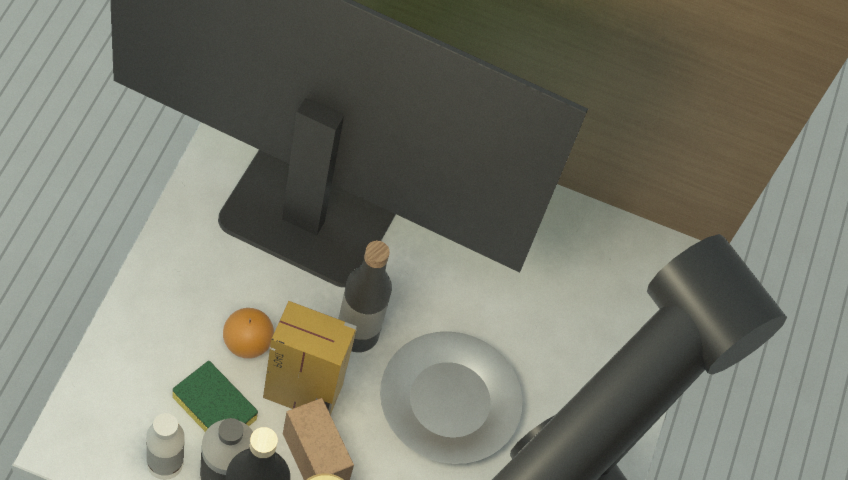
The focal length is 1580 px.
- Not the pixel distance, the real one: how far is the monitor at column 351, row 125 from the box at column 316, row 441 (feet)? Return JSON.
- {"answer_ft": 1.3}
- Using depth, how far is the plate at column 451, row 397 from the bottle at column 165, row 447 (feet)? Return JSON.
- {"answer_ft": 1.3}
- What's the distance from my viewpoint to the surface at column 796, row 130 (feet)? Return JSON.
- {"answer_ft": 6.8}
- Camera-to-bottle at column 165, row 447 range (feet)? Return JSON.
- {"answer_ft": 6.4}
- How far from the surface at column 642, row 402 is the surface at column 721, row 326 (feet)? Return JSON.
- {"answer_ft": 0.4}
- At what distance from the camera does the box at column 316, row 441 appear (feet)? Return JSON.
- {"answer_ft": 6.6}
